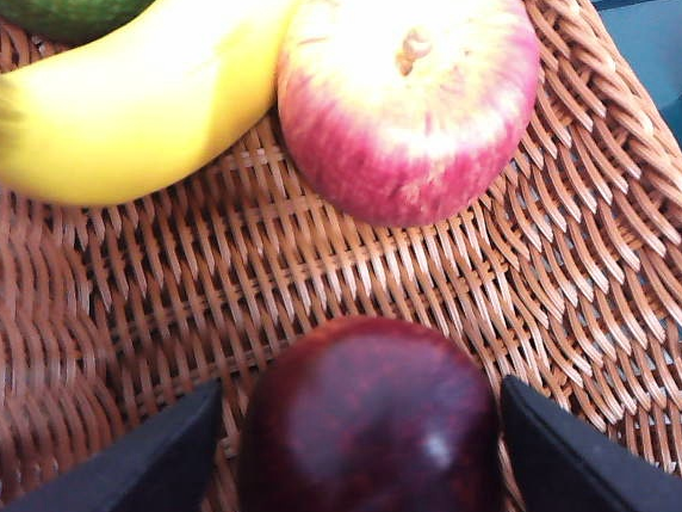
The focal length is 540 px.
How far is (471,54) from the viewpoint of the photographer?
0.128 m

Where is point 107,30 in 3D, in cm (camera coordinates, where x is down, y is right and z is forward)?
(-6.9, -7.1, 17.0)

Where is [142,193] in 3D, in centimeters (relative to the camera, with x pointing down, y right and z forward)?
(-1.6, -5.3, 14.7)

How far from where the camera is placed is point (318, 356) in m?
0.110

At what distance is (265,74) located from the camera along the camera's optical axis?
15.5 cm

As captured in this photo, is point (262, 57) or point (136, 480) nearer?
point (136, 480)

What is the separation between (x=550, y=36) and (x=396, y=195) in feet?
0.242

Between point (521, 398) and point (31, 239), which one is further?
point (31, 239)

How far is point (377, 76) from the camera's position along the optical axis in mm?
127

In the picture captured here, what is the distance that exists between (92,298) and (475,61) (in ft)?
0.404

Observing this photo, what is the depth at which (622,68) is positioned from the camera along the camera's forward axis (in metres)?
0.150

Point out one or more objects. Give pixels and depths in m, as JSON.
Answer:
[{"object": "shallow brown woven wicker basket", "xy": [366, 287], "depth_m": 0.175}, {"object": "glossy dark maroon round plum", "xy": [372, 435], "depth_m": 0.100}, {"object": "red-yellow apple", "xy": [408, 90], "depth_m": 0.127}]

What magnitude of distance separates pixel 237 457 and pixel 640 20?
253 millimetres

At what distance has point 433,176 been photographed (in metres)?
0.128

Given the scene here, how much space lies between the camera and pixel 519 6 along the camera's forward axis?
0.438 feet

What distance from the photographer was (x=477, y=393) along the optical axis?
11.0cm

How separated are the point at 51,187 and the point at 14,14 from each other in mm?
74

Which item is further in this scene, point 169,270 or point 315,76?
point 169,270
